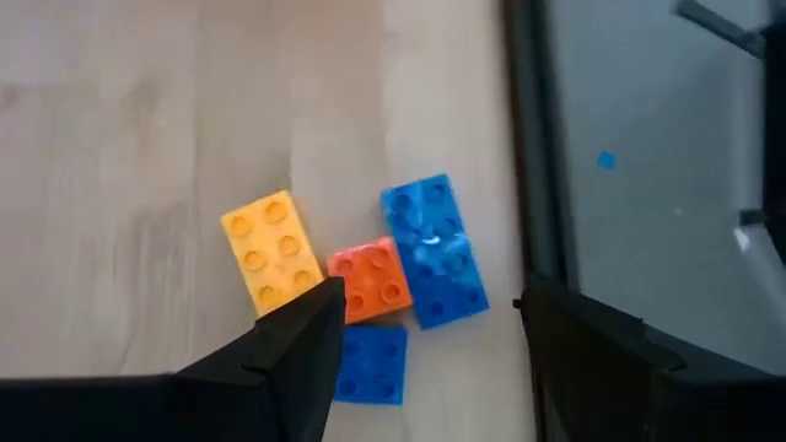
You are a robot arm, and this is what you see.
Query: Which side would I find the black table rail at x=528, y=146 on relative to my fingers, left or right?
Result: The answer is right.
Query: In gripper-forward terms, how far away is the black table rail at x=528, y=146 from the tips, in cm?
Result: 9.4 centimeters along the approach axis.
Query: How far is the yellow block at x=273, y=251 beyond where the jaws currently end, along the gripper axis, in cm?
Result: 5.8 centimeters along the approach axis.
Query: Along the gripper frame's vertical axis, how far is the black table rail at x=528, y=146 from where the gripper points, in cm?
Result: About 2.3 centimeters up.
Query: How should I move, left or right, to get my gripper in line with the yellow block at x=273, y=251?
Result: Left, as far as I can tell.
